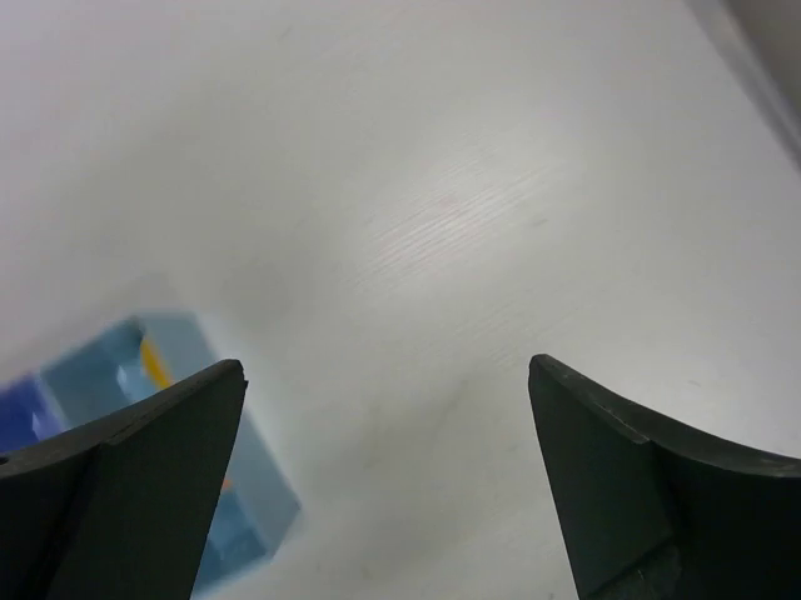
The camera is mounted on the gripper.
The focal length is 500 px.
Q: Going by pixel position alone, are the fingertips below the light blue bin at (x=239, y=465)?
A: no
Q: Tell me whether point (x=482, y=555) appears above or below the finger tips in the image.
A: below
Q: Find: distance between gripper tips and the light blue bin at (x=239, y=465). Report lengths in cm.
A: 18.8 cm
